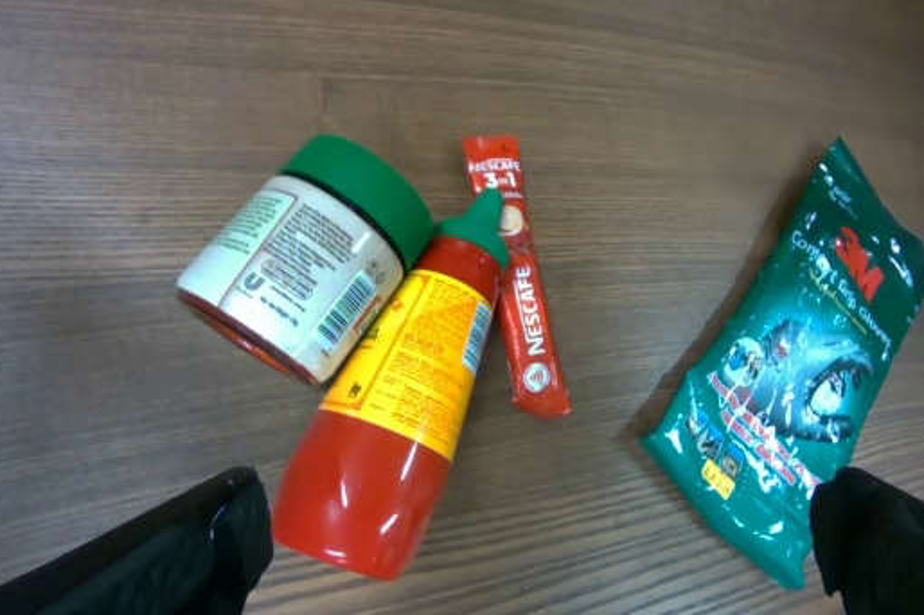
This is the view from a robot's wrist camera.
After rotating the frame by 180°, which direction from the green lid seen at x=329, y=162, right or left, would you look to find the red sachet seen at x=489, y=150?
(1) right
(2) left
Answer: (2)
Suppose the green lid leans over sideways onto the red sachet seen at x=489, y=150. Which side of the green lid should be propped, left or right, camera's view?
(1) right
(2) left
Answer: (1)
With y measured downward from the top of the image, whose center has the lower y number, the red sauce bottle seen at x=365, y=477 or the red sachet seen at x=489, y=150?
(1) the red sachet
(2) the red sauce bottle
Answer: (1)
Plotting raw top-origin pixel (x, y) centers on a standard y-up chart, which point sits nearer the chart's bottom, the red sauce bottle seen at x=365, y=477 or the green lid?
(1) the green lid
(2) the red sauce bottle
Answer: (1)
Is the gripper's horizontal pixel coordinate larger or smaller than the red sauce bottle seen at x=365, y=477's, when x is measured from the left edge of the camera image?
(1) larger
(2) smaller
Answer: (1)
